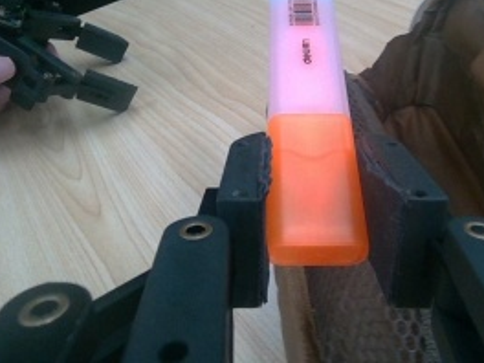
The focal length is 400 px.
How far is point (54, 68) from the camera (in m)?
0.276
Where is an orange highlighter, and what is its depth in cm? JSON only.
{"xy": [316, 224], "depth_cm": 8.6}
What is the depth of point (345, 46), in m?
0.355
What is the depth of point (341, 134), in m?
0.101
